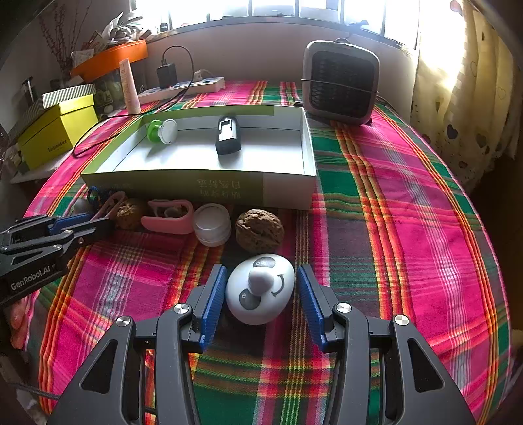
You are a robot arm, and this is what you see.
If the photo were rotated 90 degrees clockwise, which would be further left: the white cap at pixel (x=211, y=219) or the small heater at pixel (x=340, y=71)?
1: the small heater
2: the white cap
2: the white cap
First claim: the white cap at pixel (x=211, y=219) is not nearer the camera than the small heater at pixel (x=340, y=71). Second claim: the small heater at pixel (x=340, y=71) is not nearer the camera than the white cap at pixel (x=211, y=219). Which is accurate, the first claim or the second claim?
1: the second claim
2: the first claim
1: the second claim
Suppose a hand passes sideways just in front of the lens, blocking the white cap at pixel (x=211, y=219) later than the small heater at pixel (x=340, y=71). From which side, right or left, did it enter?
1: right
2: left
1: right
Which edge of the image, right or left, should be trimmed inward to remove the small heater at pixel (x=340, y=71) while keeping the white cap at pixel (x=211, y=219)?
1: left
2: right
2: right
